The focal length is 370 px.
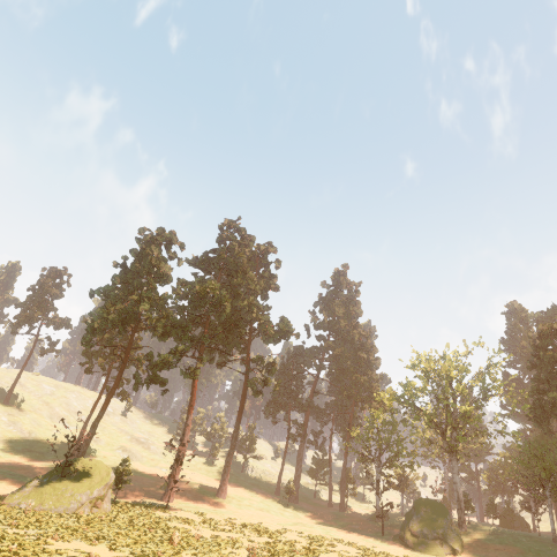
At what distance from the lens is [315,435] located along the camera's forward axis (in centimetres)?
6322

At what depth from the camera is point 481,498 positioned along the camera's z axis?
215 ft

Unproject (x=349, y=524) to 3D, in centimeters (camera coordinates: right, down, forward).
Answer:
(955, 3279, 4688)

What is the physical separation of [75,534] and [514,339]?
77599 mm

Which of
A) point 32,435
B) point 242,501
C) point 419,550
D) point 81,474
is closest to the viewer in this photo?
point 81,474

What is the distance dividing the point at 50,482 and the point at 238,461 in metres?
51.8

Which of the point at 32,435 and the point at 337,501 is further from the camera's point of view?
the point at 337,501

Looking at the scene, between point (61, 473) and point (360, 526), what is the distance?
3700 cm

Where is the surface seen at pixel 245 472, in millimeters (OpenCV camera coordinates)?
(-6212, 36737, 67706)

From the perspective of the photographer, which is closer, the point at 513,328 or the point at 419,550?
the point at 419,550

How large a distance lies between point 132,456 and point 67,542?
45330 mm

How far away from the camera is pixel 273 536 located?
91.2 feet

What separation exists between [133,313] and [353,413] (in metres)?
36.6

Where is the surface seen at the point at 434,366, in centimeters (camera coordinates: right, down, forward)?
(2076, 1183, 4776)

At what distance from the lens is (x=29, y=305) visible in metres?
66.3

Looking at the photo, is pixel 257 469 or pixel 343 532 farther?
pixel 257 469

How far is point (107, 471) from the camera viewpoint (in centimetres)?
2878

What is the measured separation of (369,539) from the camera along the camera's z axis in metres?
35.5

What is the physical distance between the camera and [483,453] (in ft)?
221

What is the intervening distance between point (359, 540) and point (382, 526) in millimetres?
10527

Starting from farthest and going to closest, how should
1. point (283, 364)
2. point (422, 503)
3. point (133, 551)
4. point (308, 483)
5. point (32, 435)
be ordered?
point (308, 483), point (283, 364), point (32, 435), point (422, 503), point (133, 551)

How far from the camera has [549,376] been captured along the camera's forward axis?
131ft

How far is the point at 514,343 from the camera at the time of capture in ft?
232
